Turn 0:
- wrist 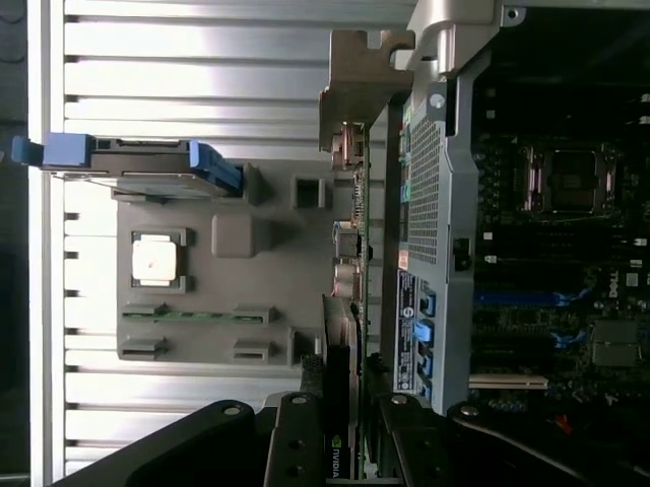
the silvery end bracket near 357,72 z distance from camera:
0.11 m
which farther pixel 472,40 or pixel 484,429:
pixel 472,40
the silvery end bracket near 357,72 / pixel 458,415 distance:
0.09 m
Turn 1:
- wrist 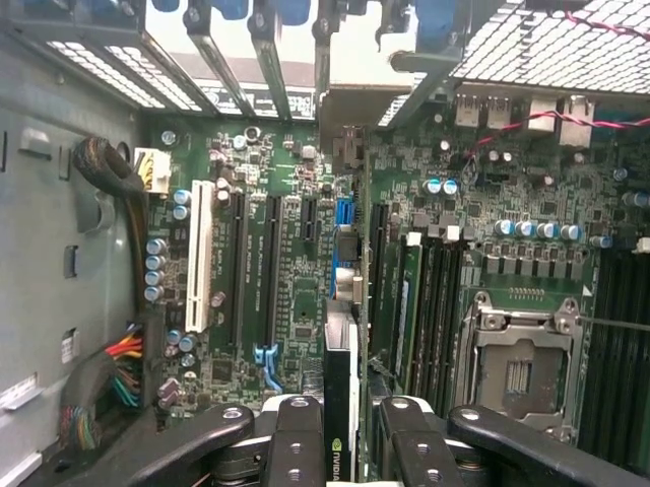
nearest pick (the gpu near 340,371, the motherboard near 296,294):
the gpu
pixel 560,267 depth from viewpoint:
0.24 m
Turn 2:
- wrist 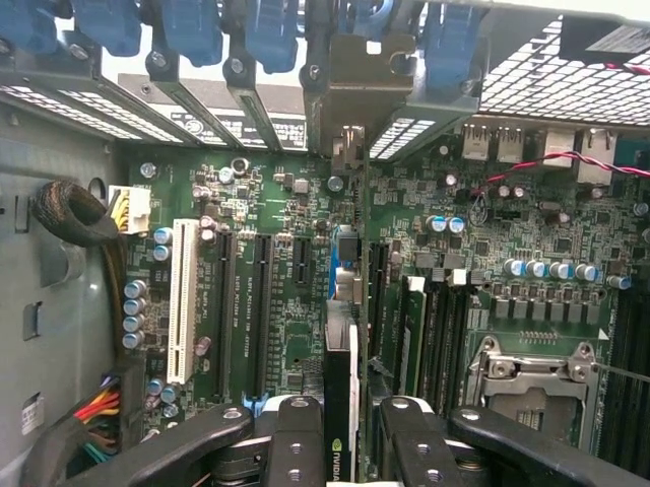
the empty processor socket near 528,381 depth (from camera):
0.22 m
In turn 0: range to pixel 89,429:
0.42 m
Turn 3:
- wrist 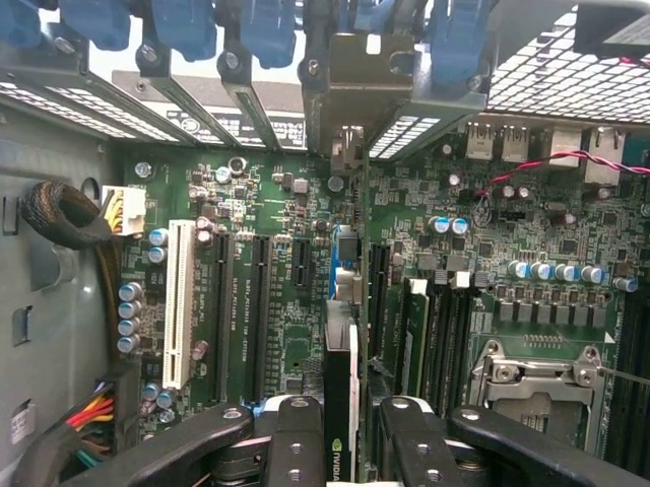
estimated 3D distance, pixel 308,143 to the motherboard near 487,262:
0.12 m
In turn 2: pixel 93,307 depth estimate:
0.20 m
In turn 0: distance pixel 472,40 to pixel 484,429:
0.23 m
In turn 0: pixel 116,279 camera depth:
0.41 m
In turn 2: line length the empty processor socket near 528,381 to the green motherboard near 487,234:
0.09 m
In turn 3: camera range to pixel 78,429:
0.17 m
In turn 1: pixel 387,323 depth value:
0.24 m
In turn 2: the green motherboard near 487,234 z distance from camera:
0.22 m
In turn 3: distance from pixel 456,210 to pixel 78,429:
0.21 m
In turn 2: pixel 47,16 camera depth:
0.10 m
